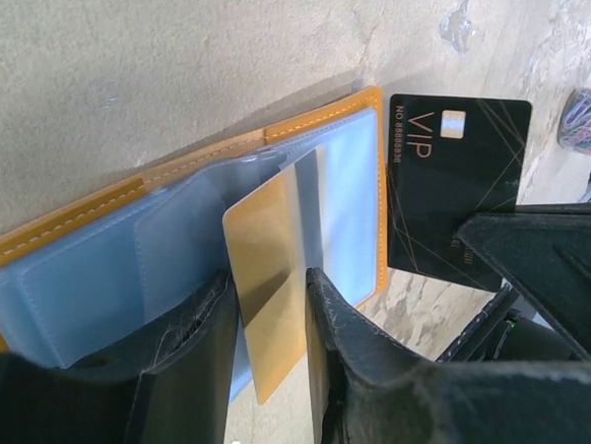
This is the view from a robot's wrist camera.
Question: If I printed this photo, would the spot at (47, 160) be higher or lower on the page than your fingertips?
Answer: Higher.

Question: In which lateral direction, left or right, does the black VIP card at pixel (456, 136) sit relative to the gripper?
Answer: Right.

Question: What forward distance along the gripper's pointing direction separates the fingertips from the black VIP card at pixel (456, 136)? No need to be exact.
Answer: Roughly 6 cm.

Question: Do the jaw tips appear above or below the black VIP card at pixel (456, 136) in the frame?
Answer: Below.

